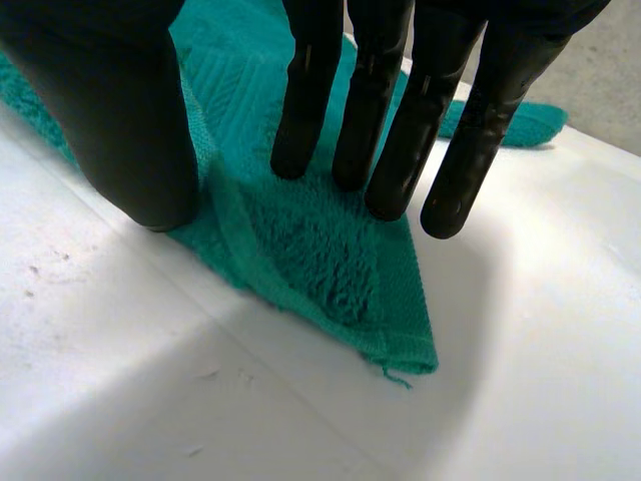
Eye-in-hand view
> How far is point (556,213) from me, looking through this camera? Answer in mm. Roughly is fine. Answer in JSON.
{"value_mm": 211}
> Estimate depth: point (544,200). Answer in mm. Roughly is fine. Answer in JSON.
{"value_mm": 222}
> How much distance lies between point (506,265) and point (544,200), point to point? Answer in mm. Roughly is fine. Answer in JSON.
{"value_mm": 93}
